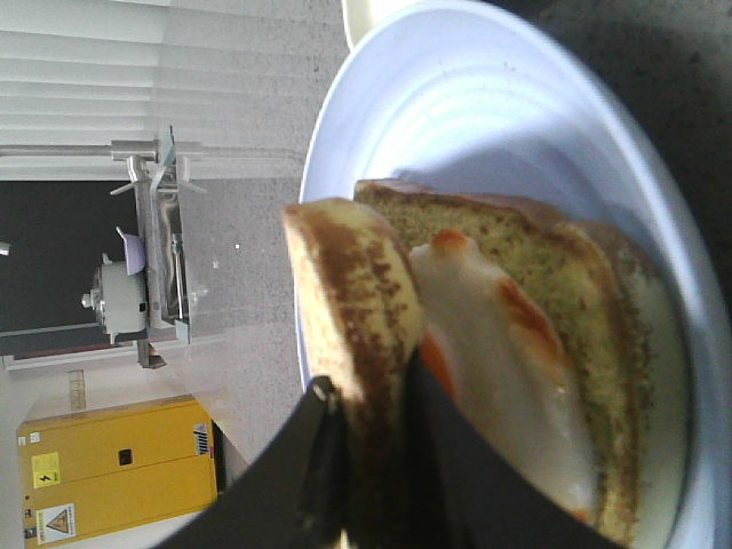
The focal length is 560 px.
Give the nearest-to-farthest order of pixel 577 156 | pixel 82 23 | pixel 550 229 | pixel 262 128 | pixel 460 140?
pixel 550 229 → pixel 577 156 → pixel 460 140 → pixel 262 128 → pixel 82 23

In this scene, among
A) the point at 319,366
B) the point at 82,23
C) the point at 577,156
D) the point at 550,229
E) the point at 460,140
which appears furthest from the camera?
the point at 82,23

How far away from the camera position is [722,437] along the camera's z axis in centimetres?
10.4

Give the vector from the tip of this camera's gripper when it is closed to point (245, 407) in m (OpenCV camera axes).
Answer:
(-0.122, 0.116, 0.456)

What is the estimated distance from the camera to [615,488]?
116mm

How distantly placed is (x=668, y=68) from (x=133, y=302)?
6.742ft

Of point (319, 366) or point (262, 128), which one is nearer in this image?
point (319, 366)

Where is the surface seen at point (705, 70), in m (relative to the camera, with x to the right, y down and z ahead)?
(0.073, -0.041, 0.121)

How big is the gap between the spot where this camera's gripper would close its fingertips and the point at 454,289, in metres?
0.044

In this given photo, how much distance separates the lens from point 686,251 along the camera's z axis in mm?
109

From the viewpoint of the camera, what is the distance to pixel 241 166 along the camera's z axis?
1.694 feet

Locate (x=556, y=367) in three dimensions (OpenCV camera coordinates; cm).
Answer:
(4.3, 2.3, 12.4)

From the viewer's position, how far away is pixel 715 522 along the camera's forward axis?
0.108 metres

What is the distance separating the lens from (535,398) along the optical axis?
0.417ft

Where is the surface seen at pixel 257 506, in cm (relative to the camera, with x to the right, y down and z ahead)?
(-1.3, 3.0, 7.0)

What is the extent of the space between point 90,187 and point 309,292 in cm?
218.6

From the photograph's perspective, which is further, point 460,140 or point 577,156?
point 460,140

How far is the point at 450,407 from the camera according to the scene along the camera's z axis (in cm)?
9.5

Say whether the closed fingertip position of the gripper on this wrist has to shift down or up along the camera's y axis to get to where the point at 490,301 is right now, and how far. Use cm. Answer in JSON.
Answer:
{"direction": "up", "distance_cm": 2.2}

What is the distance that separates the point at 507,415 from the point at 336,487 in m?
0.055

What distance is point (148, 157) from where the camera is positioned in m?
1.256

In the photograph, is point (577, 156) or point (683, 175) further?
point (577, 156)

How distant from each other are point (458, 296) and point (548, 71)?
0.202 feet

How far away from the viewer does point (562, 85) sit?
0.471ft

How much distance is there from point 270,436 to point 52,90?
1.146 meters

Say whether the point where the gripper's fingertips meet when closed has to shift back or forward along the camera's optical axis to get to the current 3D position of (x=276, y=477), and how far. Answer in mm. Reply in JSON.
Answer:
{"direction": "back", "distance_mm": 40}

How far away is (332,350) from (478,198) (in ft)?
0.255
